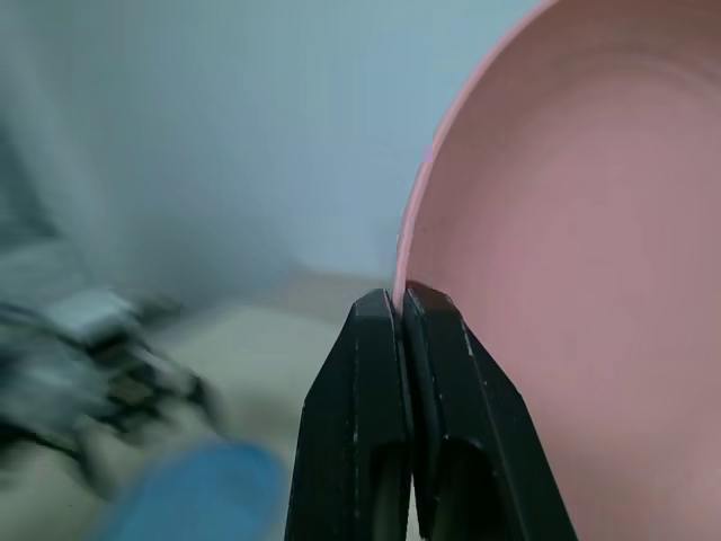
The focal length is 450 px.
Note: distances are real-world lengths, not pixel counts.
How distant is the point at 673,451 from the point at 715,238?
64mm

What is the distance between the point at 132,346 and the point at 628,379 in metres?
0.315

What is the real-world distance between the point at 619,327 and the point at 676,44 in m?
0.080

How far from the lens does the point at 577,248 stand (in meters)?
0.124

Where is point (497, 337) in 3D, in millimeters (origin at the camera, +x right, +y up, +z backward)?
(38, -18, -117)

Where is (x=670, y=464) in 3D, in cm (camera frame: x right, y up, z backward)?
(9.4, -5.8, -12.9)

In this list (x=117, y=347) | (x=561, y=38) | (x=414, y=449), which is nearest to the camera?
(x=414, y=449)

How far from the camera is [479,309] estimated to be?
11.6 centimetres

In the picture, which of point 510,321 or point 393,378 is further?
point 510,321

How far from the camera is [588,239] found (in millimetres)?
124

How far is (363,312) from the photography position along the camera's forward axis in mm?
80

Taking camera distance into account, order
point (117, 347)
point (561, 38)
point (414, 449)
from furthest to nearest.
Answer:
point (117, 347) → point (561, 38) → point (414, 449)

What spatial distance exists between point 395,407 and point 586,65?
10.7 cm

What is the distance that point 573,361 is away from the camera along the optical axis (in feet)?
0.403

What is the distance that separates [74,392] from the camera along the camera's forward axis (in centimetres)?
32.9

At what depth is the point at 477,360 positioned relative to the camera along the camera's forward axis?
0.068m

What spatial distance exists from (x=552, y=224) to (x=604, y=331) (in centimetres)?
3.4

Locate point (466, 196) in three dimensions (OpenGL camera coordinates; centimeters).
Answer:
(2.8, 1.8, -11.1)

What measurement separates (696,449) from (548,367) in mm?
57

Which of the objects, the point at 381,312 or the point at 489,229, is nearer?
the point at 381,312

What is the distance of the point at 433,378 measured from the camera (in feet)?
0.214

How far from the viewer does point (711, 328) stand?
0.129 meters
